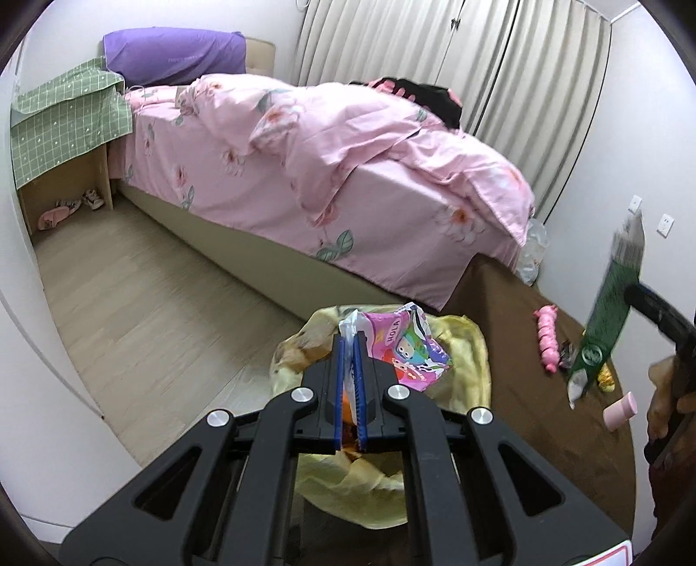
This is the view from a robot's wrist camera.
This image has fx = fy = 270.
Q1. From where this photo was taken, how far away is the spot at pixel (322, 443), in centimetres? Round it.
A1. 6 centimetres

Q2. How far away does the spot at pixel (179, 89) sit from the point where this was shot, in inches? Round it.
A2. 30 inches

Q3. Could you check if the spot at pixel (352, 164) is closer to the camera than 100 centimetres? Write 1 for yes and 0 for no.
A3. 1

